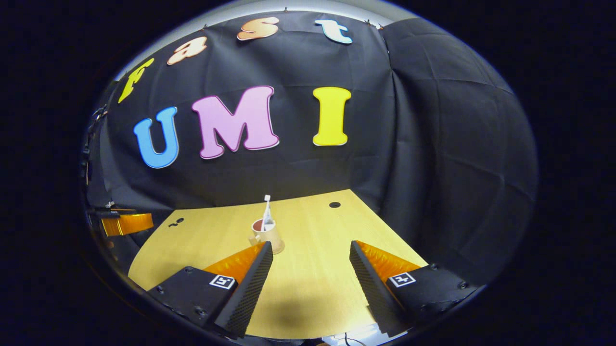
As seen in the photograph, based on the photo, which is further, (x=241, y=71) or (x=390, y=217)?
(x=390, y=217)

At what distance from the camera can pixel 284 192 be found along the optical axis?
79.5 centimetres

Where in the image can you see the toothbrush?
(267,208)

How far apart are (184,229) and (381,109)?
1.24 m

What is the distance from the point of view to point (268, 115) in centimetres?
58.7

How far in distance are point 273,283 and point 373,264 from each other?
1.247ft

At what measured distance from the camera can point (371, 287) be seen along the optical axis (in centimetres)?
7.2

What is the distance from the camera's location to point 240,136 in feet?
1.95

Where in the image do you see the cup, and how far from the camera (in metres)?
(267, 235), 0.416 metres

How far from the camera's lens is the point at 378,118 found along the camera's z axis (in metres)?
0.69

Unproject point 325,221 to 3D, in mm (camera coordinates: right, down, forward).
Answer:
(67, 206, 612)

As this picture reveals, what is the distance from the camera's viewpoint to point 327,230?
55.1 cm

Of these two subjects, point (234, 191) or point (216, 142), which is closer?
point (216, 142)

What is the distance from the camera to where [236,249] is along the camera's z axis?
0.47 meters

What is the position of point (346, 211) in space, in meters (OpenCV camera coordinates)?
(0.166, 0.174, 0.659)

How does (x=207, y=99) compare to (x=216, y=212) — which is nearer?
(x=207, y=99)

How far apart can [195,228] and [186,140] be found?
0.49 m

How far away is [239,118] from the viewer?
1.836 feet

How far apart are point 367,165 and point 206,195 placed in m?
0.90
